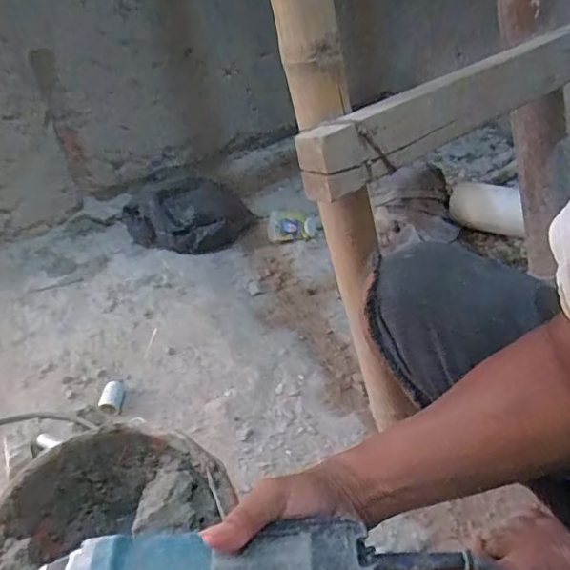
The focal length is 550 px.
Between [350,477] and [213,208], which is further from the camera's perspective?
[213,208]

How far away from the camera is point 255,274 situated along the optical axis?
41.22 inches

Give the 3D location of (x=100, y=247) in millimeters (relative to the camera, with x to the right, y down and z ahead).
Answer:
(-372, -76, 1113)

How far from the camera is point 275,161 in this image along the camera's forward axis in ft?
4.429

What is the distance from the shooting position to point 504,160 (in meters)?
1.233

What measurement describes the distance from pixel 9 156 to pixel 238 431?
71.9cm

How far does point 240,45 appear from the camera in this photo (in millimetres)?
1167

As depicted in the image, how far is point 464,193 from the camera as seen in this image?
104.5cm

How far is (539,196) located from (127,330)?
0.658 metres

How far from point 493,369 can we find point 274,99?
1.052m

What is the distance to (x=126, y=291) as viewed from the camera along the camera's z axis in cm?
100.1

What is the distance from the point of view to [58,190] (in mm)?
1152

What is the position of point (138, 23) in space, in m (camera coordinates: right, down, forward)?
(-0.284, -0.507, 1.070)

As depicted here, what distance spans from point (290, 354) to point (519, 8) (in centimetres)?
54.9

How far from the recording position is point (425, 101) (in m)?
0.509

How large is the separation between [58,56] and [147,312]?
1.661 ft

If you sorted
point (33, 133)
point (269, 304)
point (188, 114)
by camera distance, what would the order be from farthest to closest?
point (188, 114)
point (33, 133)
point (269, 304)

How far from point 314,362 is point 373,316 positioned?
0.392 meters

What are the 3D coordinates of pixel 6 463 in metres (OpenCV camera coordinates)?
(-0.369, 0.236, 0.730)

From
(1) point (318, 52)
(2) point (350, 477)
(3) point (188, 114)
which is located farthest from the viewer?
(3) point (188, 114)

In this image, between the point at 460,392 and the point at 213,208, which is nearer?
the point at 460,392

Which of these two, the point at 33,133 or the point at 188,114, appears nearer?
the point at 33,133

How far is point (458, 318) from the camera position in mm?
452
